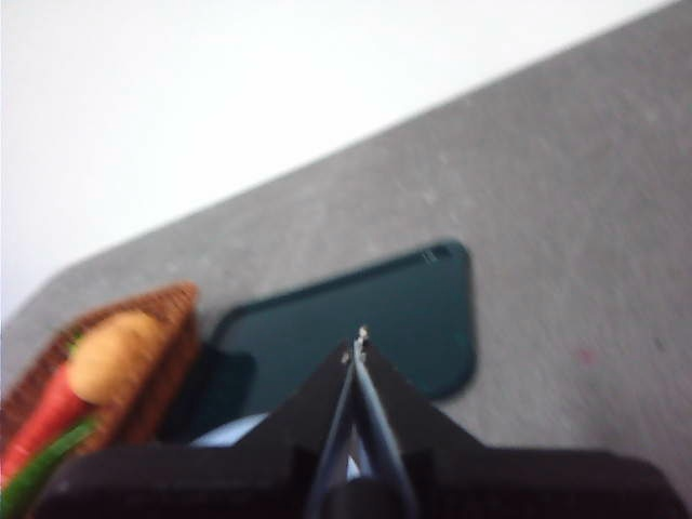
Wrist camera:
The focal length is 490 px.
**How far is it from the fingertips to the blurred green strip near (43, 466)?**
About 39.0 cm

